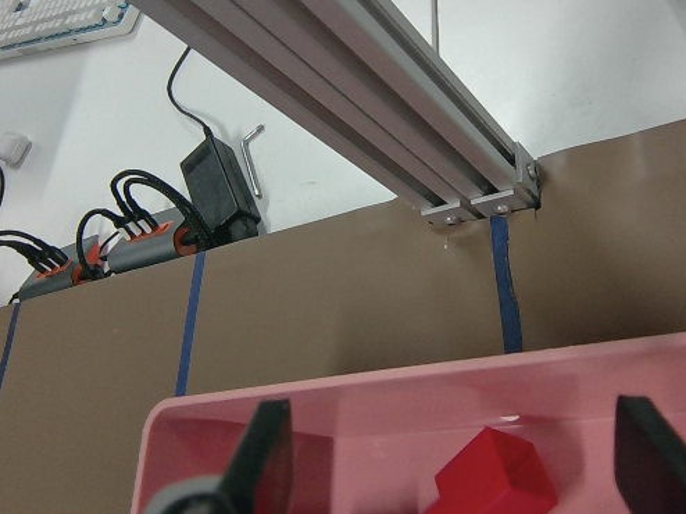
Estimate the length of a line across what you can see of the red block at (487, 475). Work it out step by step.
True span ≈ 5.2 cm
Opposite edges: (436, 475), (550, 475)
Span in pixels = 550 − 436 = 114 px
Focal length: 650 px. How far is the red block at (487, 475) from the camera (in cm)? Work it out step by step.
Distance from the camera = focal length × true span ÷ span in pixels = 650 × 5.2 ÷ 114 = 29.6 cm
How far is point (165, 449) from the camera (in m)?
0.307
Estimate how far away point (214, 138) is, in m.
0.631
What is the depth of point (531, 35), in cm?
50.4
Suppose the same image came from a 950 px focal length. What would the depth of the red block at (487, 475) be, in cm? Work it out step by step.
Distance from the camera = focal length × true span ÷ span in pixels = 950 × 5.2 ÷ 114 = 43.3 cm
